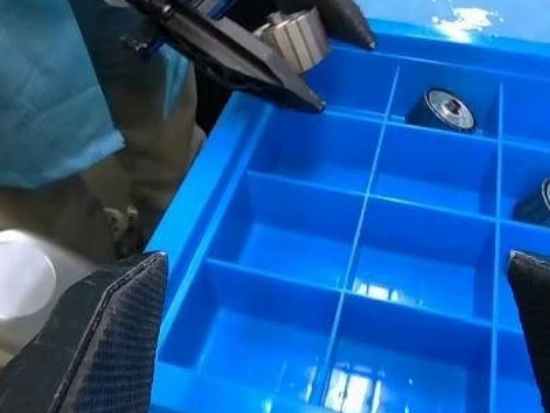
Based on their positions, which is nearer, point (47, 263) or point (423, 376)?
point (423, 376)

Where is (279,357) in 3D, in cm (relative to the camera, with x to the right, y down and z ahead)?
(0.2, 6.0, 21.4)

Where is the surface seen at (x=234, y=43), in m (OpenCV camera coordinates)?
(-0.017, -0.067, 0.221)

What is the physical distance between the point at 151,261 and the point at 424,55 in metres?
0.23

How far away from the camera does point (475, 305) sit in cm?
22.6

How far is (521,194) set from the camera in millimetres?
254

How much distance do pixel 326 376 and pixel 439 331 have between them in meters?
0.05

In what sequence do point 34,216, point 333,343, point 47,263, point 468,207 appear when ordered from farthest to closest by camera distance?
1. point 34,216
2. point 47,263
3. point 468,207
4. point 333,343

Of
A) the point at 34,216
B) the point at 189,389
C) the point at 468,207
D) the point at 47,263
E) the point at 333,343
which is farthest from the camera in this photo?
the point at 34,216

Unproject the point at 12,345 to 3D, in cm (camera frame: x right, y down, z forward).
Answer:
(-18.4, 9.8, 37.4)

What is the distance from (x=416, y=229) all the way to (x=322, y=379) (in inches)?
3.10

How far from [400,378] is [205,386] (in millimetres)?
86

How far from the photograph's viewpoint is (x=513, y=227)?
219 mm

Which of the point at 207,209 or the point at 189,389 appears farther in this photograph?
the point at 207,209

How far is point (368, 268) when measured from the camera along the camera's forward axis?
241 millimetres

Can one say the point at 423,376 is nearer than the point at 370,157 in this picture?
Yes

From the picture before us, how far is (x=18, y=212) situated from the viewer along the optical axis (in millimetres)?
596

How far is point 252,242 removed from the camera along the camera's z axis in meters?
0.25

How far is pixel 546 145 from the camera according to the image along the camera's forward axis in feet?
0.94

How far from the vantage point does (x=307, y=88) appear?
0.763 ft

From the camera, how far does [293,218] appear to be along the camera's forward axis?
249 millimetres

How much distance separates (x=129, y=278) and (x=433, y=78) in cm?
24.2

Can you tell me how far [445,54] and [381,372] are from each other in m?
0.17
